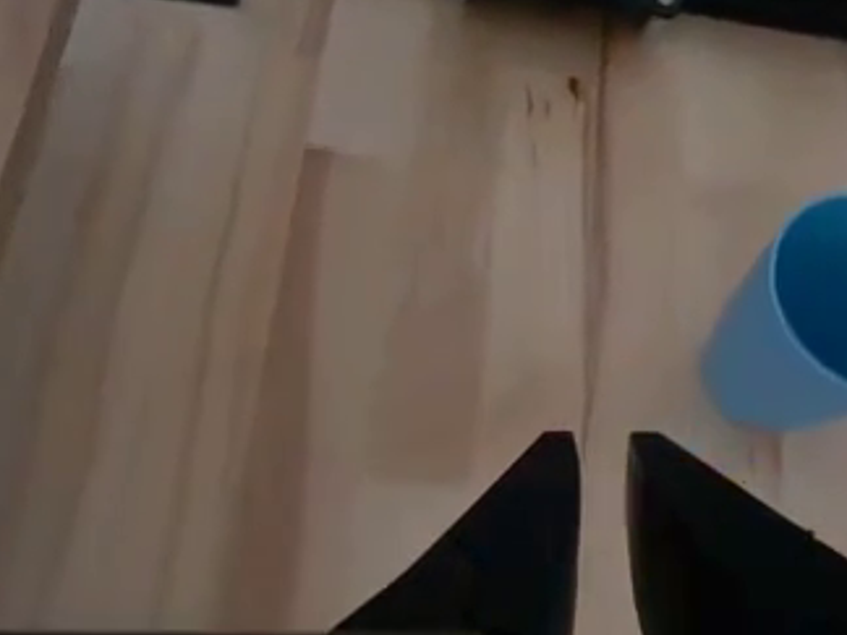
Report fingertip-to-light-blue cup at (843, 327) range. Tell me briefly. I estimate 294 mm.
